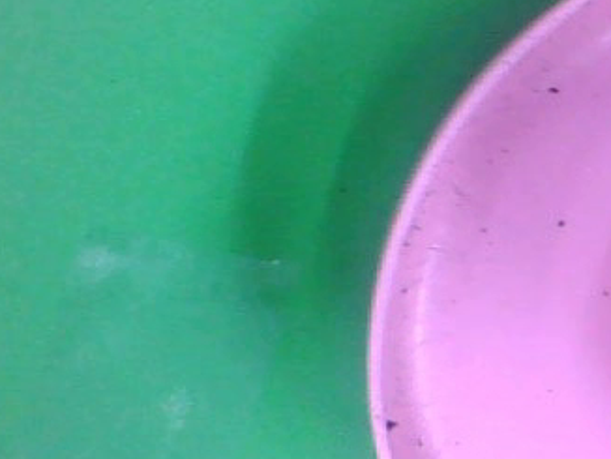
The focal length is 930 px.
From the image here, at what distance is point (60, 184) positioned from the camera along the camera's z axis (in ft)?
0.78

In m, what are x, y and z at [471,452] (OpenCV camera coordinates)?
(0.044, 0.059, 0.254)

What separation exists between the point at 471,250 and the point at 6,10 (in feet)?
0.43

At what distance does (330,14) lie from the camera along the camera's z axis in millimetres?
236

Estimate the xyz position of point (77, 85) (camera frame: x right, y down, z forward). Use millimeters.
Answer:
(-57, -36, 232)

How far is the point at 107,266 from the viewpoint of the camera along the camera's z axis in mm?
242

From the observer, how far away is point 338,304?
0.825 feet

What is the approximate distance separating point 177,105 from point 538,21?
91 millimetres

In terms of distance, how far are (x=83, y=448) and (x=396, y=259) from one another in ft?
0.32

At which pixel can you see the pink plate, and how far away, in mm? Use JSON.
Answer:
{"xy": [520, 323], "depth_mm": 250}

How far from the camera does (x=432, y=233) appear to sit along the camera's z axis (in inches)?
9.46

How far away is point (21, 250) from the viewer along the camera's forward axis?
0.24 meters

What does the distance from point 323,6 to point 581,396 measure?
0.12 meters

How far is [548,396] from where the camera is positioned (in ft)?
0.84

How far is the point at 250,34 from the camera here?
0.23 metres
